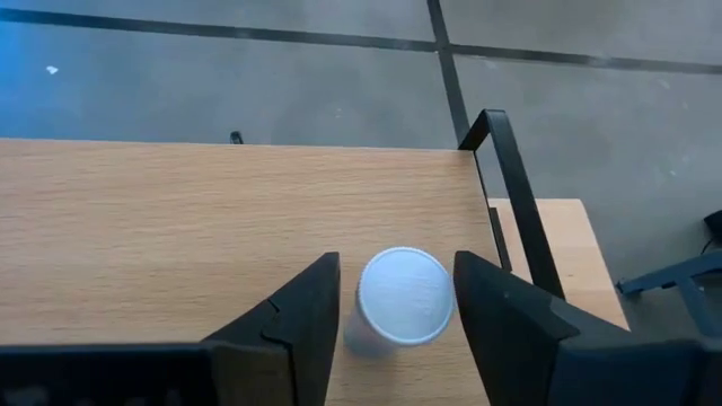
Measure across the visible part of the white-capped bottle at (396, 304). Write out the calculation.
True size ≈ 2.4 cm
Endpoints: (356, 292), (449, 320)
Size in the image = √((449 - 356)² + (320 - 292)²) = 97 px
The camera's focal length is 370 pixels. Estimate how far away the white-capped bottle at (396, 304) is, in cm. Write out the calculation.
Depth = focal length × true size / size in the image = 370 × 2.4 / 97 = 9.2 cm
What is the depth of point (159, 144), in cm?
17.8
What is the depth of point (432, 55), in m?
1.731
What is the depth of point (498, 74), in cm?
169.7
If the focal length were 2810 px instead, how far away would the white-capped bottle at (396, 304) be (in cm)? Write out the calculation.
Depth = focal length × true size / size in the image = 2810 × 2.4 / 97 = 69.5 cm
